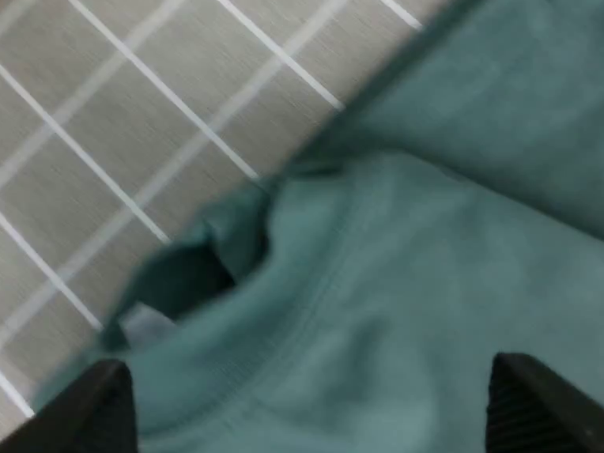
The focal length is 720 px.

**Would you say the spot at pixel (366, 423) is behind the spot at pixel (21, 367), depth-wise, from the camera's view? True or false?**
false

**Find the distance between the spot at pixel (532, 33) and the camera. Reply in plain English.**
Somewhere near 23.5 cm.

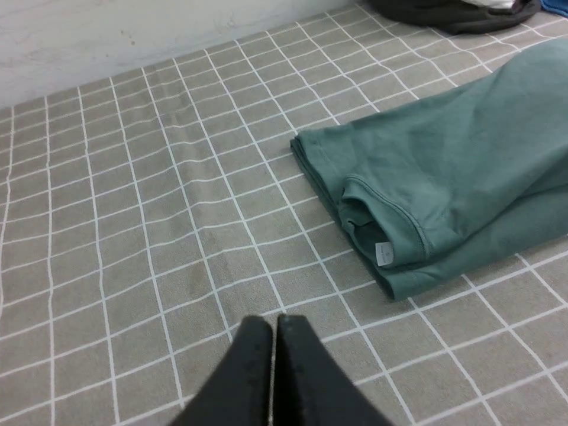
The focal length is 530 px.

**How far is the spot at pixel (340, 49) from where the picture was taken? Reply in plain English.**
Roughly 70.5 cm from the viewpoint.

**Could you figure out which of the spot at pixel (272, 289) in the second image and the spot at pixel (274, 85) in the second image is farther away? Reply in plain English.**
The spot at pixel (274, 85) in the second image is deeper.

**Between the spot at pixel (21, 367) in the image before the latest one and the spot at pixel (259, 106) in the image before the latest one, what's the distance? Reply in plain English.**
Just about 13.0 cm.

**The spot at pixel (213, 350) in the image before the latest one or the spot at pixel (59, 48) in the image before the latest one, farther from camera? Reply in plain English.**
Probably the spot at pixel (59, 48) in the image before the latest one.

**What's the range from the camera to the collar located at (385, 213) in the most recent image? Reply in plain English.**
It's about 43.0 cm away.

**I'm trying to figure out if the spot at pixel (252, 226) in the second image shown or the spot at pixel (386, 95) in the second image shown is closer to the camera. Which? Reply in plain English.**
The spot at pixel (252, 226) in the second image shown is the nearer one.

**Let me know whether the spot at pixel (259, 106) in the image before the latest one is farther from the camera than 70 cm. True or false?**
false

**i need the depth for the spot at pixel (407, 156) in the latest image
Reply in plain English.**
Its depth is about 48.3 cm.

